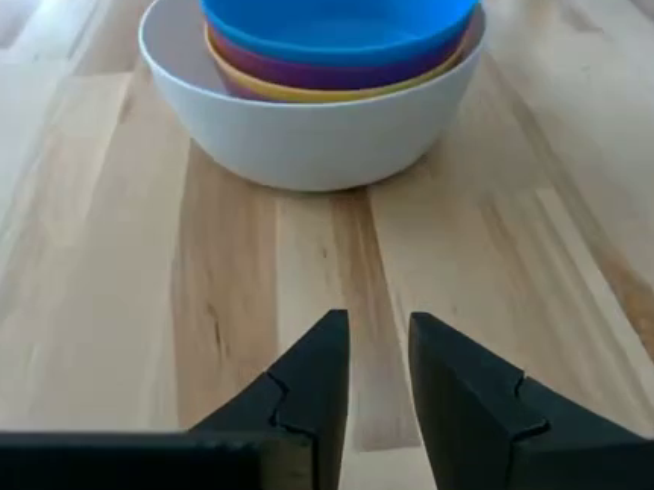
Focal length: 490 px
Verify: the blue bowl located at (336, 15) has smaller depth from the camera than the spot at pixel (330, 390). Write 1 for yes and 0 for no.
0

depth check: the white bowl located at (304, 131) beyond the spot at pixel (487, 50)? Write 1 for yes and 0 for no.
0

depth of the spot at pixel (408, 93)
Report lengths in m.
About 0.195 meters.

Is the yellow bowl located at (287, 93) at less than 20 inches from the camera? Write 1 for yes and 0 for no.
1

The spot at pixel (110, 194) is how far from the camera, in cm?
About 25.0 centimeters.

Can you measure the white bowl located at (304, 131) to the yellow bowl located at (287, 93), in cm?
About 1.7 centimeters.

